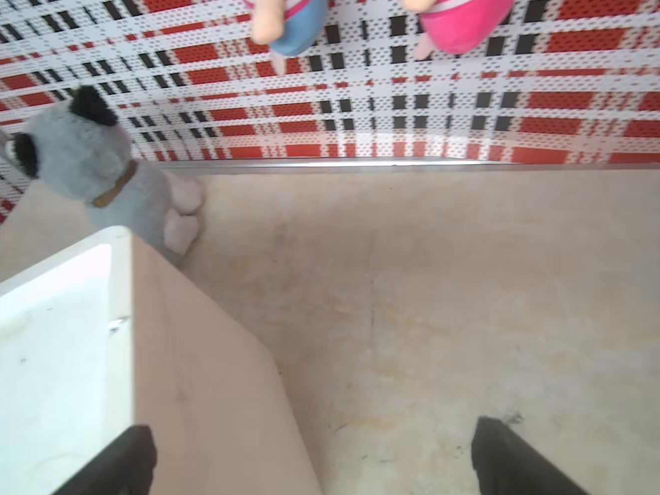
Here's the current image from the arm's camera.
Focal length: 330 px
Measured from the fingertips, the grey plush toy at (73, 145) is 0.446 m away.
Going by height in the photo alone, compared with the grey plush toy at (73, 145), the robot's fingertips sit lower.
